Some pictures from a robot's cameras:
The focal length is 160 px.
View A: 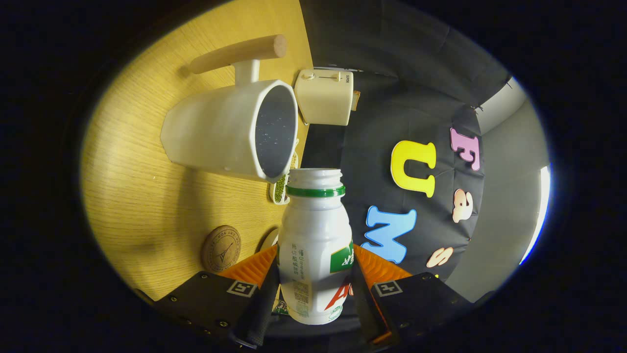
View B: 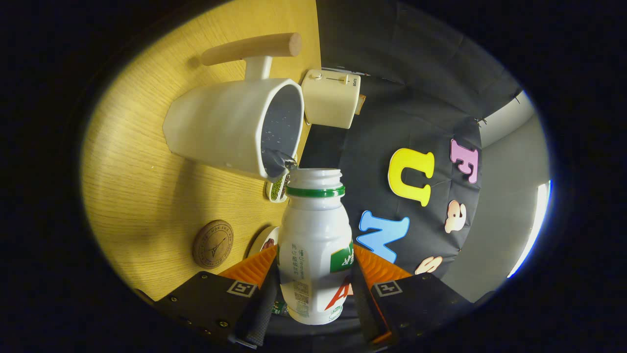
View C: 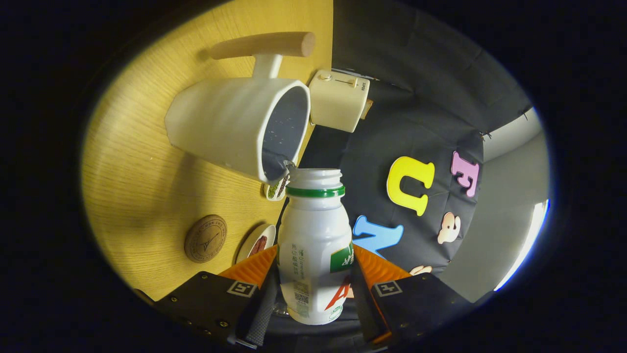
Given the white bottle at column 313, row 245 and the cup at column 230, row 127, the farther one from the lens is the white bottle.
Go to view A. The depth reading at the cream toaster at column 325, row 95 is 332 mm.
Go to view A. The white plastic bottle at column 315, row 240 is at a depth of 88 mm.
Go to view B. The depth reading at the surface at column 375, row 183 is 664 mm.
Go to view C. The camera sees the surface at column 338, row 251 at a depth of 92 mm.
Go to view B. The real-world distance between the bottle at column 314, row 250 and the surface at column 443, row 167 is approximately 871 mm.
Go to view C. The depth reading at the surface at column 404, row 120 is 665 mm.
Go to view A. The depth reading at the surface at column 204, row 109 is 70 mm.
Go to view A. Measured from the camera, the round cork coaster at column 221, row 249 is 170 mm away.
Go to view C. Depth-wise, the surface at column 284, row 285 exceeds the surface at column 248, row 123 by 41 mm.
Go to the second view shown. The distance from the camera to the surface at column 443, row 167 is 639 mm.
